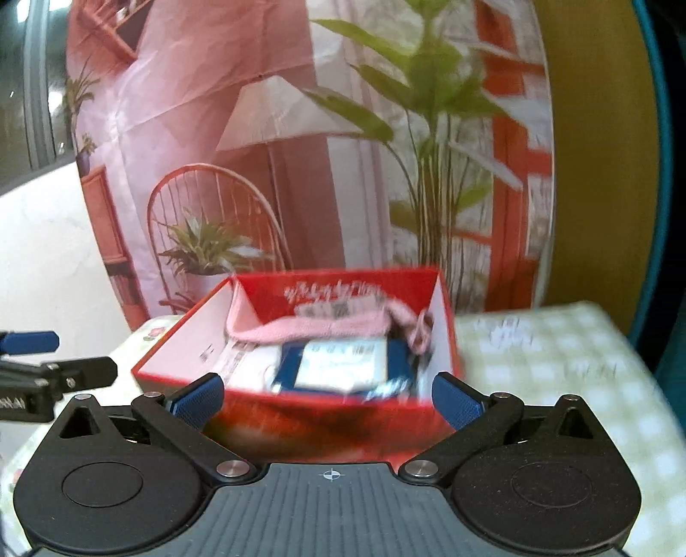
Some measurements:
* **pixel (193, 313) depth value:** 38 cm.
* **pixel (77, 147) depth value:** 68 cm.
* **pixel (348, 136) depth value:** 48 cm.
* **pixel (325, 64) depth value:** 42 cm.
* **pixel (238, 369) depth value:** 35 cm.
